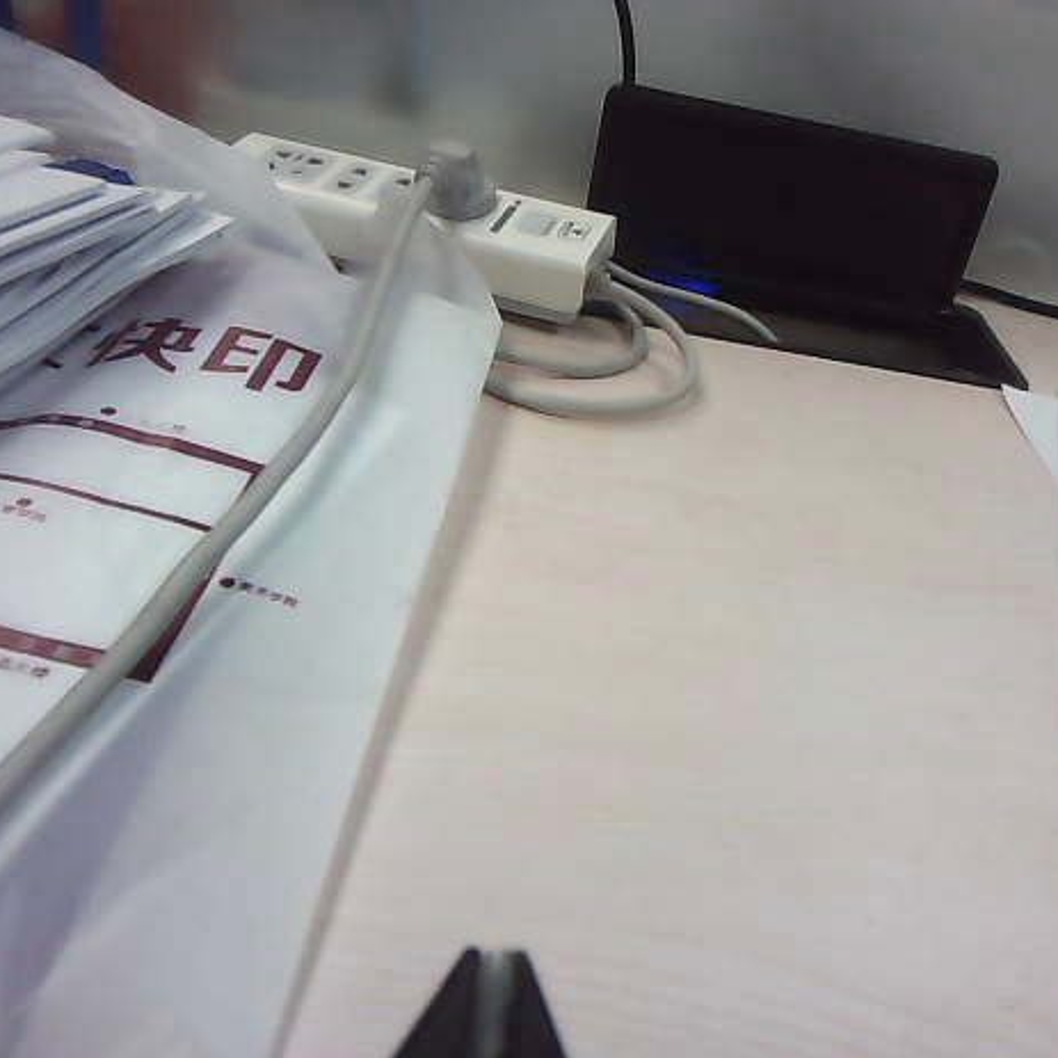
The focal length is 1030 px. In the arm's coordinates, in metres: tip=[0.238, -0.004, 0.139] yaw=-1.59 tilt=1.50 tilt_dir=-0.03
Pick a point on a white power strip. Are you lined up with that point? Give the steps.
White power strip: pixel (538, 250)
Spot straight below the gripper: below the image
Gap right in the image ≈ -0.013 m
Gap up in the image ≈ 0.412 m
Image right, in the arm's axes = (cos(yaw), sin(yaw)) = (cos(-1.59), sin(-1.59)) = (-0.019, -1.000)
Image up, in the arm's axes = (-sin(yaw), cos(yaw)) = (1.000, -0.019)
Move = gap right · image right + gap up · image up = -0.013 · (-0.019, -1.000) + 0.412 · (1.000, -0.019) = (0.412, 0.005) m
New position = tip + move = (0.238, -0.004) + (0.412, 0.005) = (0.650, 0.001) m
Distance to move = √(0.412² + 0.005²) = 0.412 m
Lined up (within 0.02 m)? 0.412 ≥ 0.02, so no
